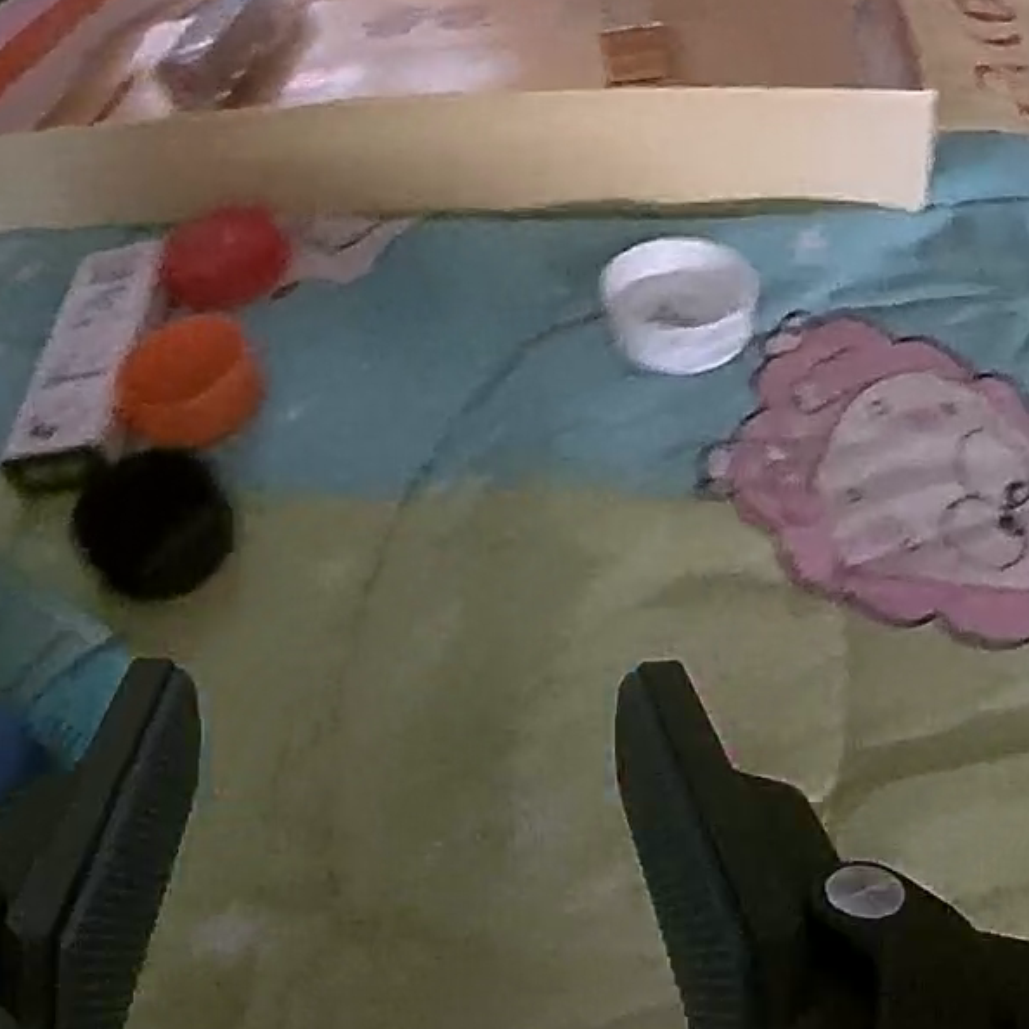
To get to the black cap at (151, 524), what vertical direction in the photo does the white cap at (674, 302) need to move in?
down

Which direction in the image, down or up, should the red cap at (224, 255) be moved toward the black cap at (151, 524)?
down

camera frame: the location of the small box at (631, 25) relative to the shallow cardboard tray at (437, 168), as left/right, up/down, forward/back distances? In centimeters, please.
right: 5.5, up: 5.0 and forward: 2.8

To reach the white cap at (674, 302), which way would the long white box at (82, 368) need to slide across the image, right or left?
right

